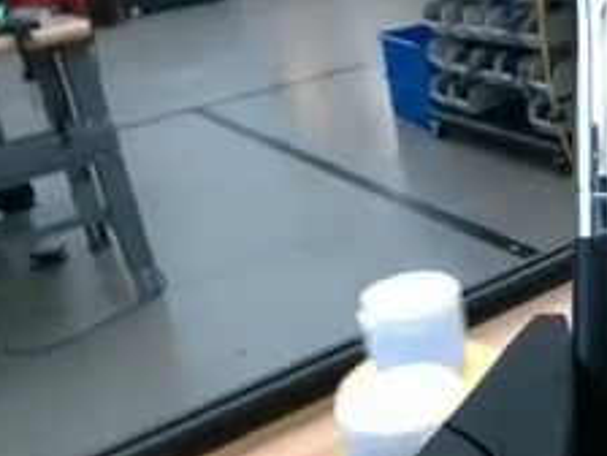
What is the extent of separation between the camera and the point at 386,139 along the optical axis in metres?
3.96

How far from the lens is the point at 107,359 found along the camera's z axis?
2561 mm

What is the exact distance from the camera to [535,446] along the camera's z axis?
0.07 m

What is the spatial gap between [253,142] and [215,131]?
37.9 cm

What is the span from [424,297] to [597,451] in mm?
152

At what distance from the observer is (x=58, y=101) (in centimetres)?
274.3

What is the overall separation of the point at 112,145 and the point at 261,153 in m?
1.37

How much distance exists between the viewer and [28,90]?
116.25 inches

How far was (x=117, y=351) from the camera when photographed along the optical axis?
2601 millimetres

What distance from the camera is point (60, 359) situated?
2.62 meters

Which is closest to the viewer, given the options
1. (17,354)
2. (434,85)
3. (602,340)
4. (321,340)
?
(602,340)

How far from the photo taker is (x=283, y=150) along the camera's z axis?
412.2cm

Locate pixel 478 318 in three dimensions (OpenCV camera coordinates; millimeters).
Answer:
(111, 58, 554)

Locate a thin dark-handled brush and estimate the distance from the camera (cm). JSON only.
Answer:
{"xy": [600, 120], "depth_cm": 9.8}

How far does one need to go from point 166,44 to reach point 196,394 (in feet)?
13.67

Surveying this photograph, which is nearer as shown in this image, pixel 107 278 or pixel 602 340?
pixel 602 340

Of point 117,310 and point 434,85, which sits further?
point 434,85

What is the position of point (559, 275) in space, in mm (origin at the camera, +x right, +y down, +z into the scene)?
(173, 33, 578)
